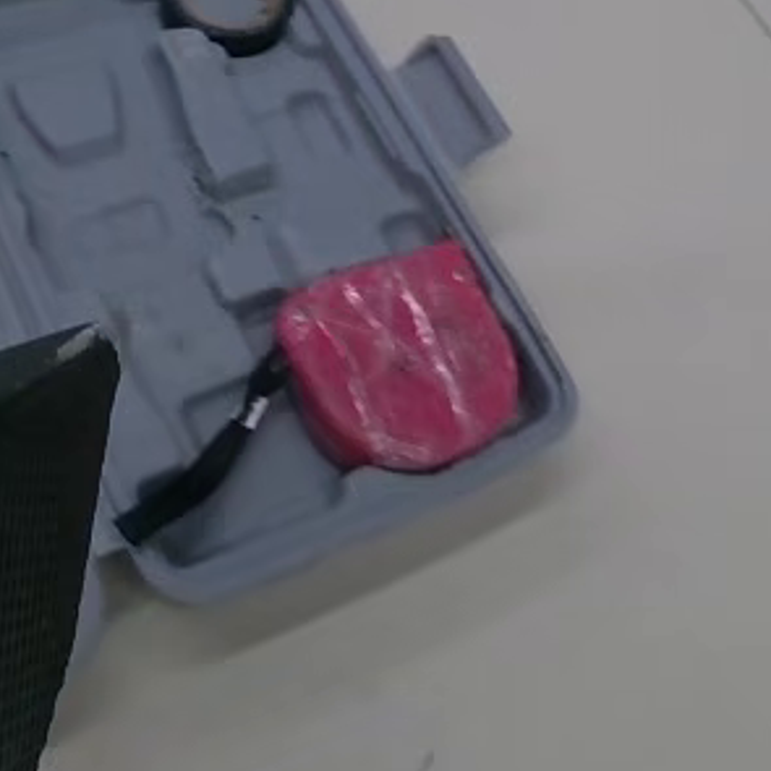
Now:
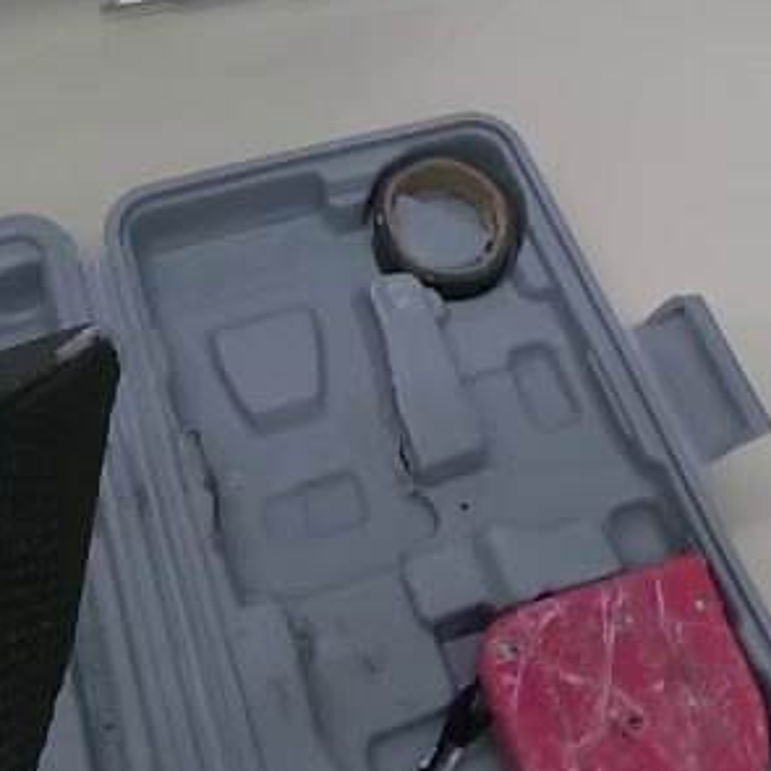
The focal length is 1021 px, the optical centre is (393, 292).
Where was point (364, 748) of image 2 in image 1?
[180, 409]
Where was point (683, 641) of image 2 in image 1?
[446, 303]
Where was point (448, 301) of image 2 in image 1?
[231, 57]
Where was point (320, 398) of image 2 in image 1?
[118, 137]
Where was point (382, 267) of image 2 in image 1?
[170, 24]
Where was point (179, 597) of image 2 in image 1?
[1, 286]
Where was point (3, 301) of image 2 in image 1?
out of view
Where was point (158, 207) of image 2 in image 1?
out of view
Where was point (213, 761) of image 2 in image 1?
hidden
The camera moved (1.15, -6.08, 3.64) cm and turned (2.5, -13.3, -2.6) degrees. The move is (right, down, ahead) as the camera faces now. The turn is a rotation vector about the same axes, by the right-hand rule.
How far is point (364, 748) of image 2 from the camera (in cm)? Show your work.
Same point in image 1: (180, 409)
Lens distortion: small
Corrected for the turn = (180, 409) rotated by (-2.5, 13.3, 2.6) degrees = (413, 447)
Disparity in y = 447 - 748 = -301 px
Pixels from centre = 447 - 292 = 155 px
Depth = (focal length * move down - pixels from centre * move ahead) / disparity = (1021 * (-6.08) - 155 * 3.64) / (-301) = (-6207.68 - 564.2) / (-301) = -6771.88 / (-301) = 22.5 cm
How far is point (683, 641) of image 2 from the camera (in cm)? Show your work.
Same point in image 1: (446, 303)
Lens distortion: small
Corrected for the turn = (446, 303) rotated by (-2.5, 13.3, 2.6) degrees = (690, 357)
Disparity in y = 357 - 641 = -284 px
Pixels from centre = 357 - 292 = 65 px
Depth = (focal length * move down - pixels from centre * move ahead) / disparity = (1021 * (-6.08) - 65 * 3.64) / (-284) = (-6207.68 - 236.6) / (-284) = -6444.28 / (-284) = 22.7 cm
